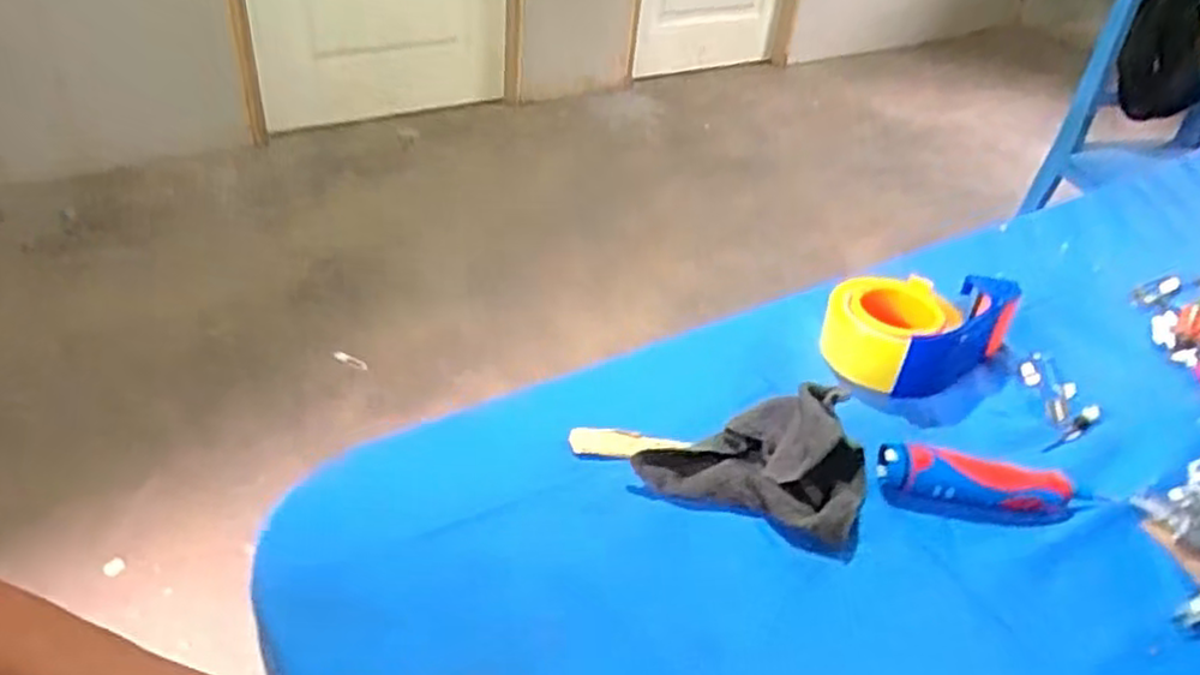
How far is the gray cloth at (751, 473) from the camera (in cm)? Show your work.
Endpoints: (631, 467), (866, 469)
True span ≈ 15.8 cm
Apparent span = √((866 − 631)² + (469 − 467)²) = 235 px
Focal length ≈ 830 px
Distance = focal length × true span / apparent span = 830 × 15.8 / 235 = 55.8 cm
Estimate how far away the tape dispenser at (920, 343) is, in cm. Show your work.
Endpoints: (819, 336), (1006, 336)
True span ≈ 15.5 cm
Apparent span = 1006 − 819 = 187 px
Distance = focal length × true span / apparent span = 830 × 15.5 / 187 = 68.8 cm
